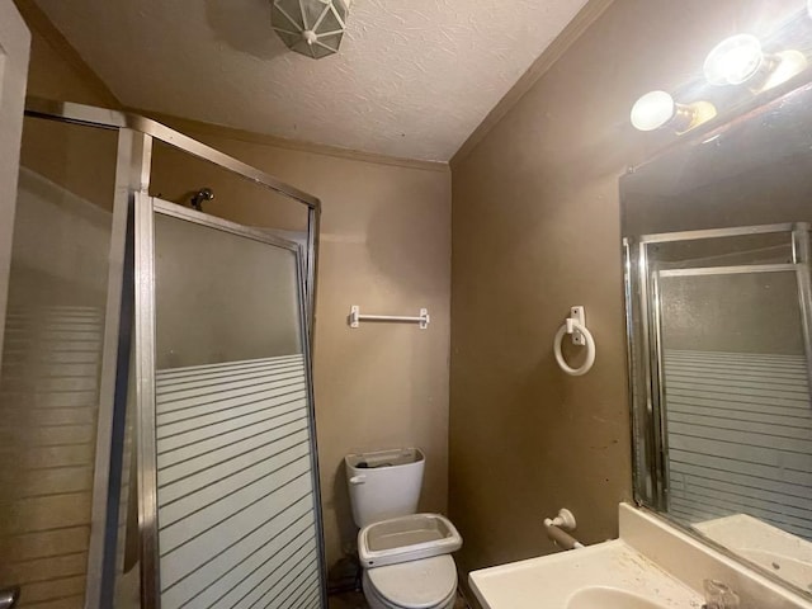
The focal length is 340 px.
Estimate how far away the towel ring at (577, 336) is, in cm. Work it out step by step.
Endpoints: (570, 309), (590, 369)
Actual span ≈ 20.7 cm
Span in pixels = √((590 - 570)² + (369 - 309)²) = 63 px
Depth = focal length · actual span / span in pixels = 340 · 20.7 / 63 = 111.7 cm
